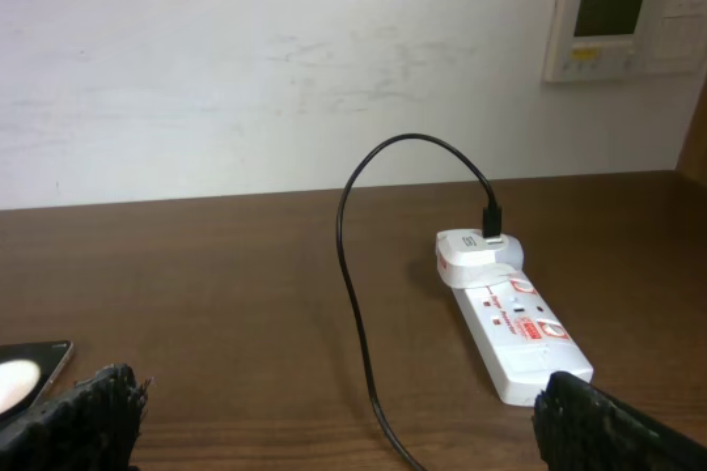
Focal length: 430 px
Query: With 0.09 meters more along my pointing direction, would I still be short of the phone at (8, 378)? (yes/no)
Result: Yes.
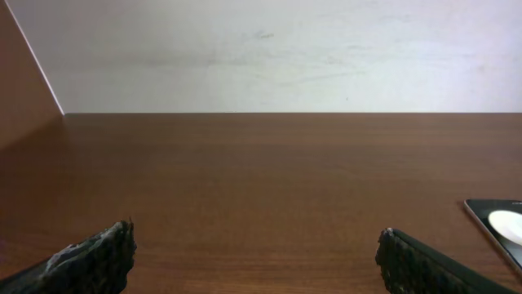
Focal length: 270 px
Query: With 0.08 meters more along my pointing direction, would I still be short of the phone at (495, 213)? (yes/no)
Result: Yes.
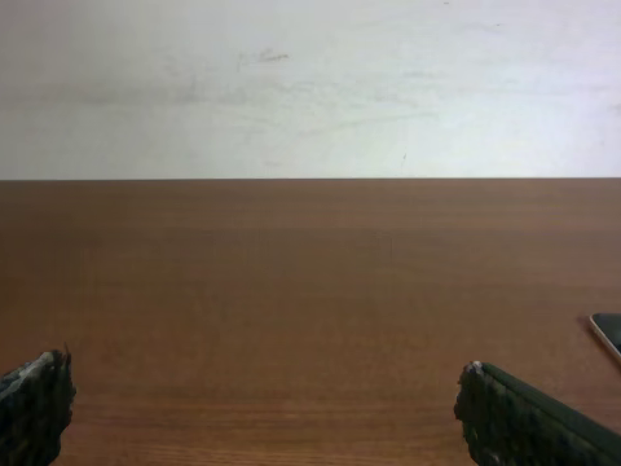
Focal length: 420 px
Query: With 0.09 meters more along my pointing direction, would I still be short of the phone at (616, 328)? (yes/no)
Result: Yes.
